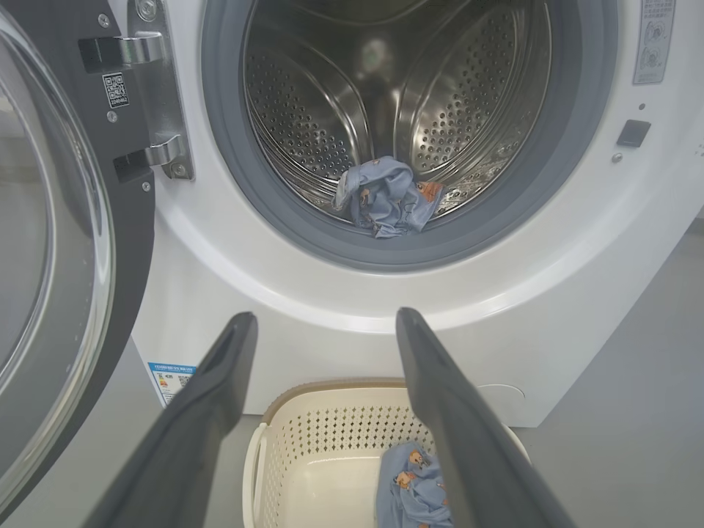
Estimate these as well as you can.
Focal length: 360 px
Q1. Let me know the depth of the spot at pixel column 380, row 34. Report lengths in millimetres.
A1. Approx. 467 mm.

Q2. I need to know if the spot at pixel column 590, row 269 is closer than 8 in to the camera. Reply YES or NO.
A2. NO.

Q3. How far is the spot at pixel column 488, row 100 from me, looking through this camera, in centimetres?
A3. Approx. 55.2 cm.

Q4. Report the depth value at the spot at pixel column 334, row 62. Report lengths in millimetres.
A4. Approx. 492 mm.

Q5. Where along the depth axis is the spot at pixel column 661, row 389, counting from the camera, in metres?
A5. Approx. 0.638 m.

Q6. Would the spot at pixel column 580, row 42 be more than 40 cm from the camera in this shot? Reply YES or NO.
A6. NO.

